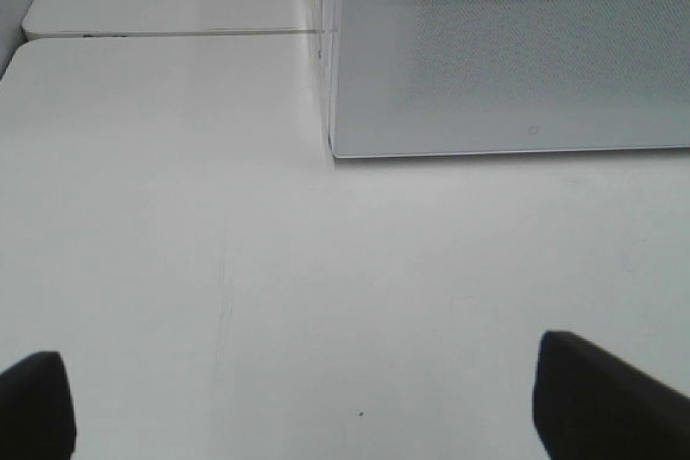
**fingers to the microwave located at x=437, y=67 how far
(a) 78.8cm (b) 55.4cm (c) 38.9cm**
c

